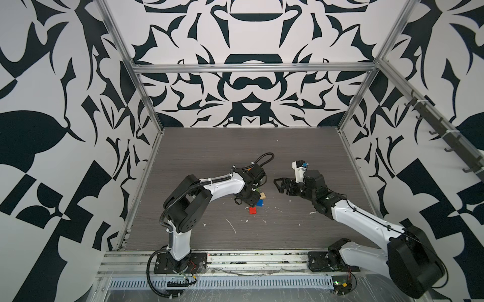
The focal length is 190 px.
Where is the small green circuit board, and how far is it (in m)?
(342, 285), 0.714 m
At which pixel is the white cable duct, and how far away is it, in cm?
(294, 282), 71.5 cm
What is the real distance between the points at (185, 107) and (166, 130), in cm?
22.2
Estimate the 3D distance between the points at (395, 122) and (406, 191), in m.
0.296
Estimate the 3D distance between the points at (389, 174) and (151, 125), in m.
1.309
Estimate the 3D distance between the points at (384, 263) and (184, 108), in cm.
112.1
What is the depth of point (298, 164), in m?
0.785
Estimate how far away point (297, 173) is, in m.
0.782
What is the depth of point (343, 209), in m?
0.573
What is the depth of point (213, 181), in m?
0.560
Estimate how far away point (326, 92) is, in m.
1.086
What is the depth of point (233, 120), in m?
1.236
